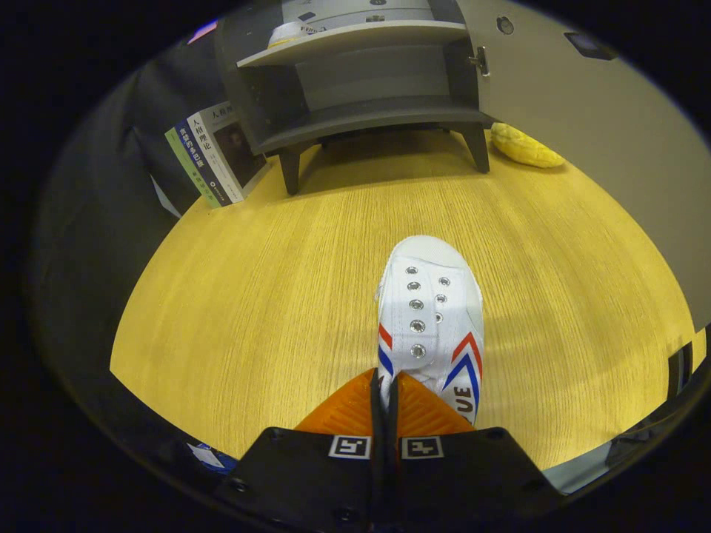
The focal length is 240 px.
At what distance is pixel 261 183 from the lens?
460 mm

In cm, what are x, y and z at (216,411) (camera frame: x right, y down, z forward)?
(-15.4, 16.8, 17.7)

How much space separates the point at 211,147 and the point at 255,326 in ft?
1.218

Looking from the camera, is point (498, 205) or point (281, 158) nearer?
point (498, 205)

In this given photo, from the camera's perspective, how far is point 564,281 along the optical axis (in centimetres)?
16.5

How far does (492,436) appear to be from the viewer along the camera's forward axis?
0.180 feet

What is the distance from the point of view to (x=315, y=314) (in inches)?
8.76

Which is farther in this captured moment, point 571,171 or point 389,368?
point 571,171

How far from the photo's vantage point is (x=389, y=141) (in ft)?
1.418

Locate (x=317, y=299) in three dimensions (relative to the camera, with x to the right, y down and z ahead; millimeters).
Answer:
(-38, 36, 233)

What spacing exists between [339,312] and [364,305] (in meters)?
0.024

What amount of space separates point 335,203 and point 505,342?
282 mm

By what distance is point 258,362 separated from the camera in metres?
0.204

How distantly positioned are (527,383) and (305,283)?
23.1 centimetres

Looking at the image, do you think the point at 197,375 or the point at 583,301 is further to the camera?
the point at 197,375

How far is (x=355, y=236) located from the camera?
0.274 m

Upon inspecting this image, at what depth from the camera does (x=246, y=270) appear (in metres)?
0.290

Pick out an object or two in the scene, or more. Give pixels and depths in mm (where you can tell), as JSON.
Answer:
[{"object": "yellow wood-grain table", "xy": [243, 296], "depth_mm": 263}, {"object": "white canvas shoe", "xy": [432, 317]}, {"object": "grey shoe cabinet", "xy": [361, 81]}]
